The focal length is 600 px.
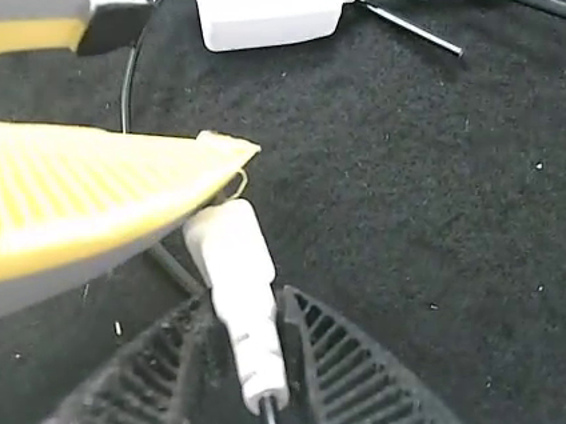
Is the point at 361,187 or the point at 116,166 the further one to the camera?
the point at 361,187

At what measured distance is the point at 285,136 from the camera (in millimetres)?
214

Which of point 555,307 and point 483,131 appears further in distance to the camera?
point 483,131

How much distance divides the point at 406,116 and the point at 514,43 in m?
0.053

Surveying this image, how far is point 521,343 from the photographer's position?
0.193 metres

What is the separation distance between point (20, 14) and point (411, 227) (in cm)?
13.5

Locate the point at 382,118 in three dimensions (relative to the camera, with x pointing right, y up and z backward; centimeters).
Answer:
(3.6, 3.4, -21.7)

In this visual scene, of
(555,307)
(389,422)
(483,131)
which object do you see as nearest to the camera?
(389,422)

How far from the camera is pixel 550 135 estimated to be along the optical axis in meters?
0.218

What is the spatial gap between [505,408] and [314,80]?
12.8 centimetres

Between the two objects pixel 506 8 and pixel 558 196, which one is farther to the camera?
pixel 506 8

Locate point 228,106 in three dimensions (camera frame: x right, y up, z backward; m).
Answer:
(-0.019, 0.038, -0.216)

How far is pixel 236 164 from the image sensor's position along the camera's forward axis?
119mm

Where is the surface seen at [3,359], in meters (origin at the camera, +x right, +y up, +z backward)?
(-0.085, -0.045, -0.187)

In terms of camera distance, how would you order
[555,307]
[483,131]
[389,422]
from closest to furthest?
1. [389,422]
2. [555,307]
3. [483,131]

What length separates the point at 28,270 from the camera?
0.265ft

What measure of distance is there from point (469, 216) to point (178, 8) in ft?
0.426

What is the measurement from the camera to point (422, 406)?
0.092m

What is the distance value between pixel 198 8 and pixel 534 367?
171mm

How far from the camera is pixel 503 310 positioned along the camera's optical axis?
0.644 feet

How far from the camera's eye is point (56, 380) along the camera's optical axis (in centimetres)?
18.5

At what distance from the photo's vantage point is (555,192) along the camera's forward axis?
210mm

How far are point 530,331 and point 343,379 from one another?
0.119 metres
